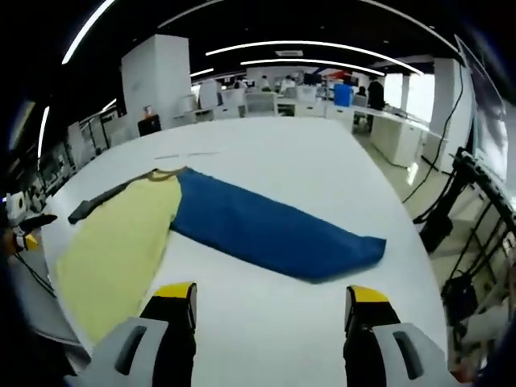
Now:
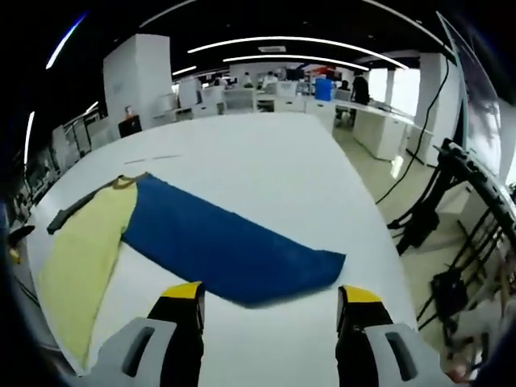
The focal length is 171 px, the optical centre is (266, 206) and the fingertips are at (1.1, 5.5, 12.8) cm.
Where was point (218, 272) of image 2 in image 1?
[278, 253]
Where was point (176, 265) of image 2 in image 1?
[236, 250]
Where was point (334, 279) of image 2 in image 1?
[378, 259]
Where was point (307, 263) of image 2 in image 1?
[354, 246]
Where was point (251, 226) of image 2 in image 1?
[301, 215]
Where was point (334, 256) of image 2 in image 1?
[377, 241]
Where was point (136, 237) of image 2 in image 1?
[187, 225]
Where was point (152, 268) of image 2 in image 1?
[210, 254]
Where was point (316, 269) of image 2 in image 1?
[363, 251]
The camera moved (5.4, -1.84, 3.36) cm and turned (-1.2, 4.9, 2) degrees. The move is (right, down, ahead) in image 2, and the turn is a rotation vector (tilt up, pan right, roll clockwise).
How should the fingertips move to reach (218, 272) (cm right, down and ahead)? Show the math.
In image 1: (278, 253)
Lens distortion: too large to triangulate
Depth by eye: about 17.1 cm
Right of the camera: about -5.3 cm
Down from the camera: about 7.2 cm
From the fingertips = (right, down, depth) - fingertips = (-5.3, 7.2, 17.1) - (1.1, 5.5, 12.8) = (-6.4, 1.7, 4.3) cm
Between the fingers? no
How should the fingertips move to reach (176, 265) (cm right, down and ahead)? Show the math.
In image 1: (236, 250)
Lens distortion: too large to triangulate
Depth by eye: about 17.7 cm
Right of the camera: about -10.9 cm
Down from the camera: about 7.1 cm
From the fingertips = (right, down, depth) - fingertips = (-10.9, 7.1, 17.7) - (1.1, 5.5, 12.8) = (-12.0, 1.6, 4.9) cm
Between the fingers? no
